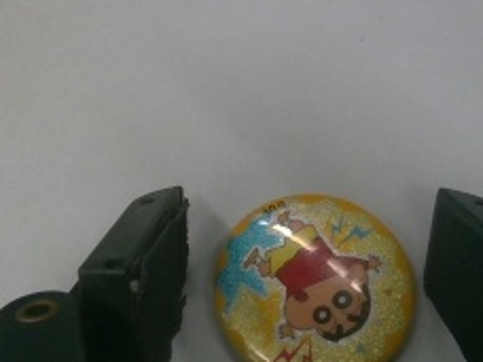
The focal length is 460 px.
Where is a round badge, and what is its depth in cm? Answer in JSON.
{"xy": [314, 288], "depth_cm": 10.3}
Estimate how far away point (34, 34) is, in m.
0.142
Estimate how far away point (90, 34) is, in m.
0.142
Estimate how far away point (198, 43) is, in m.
0.141
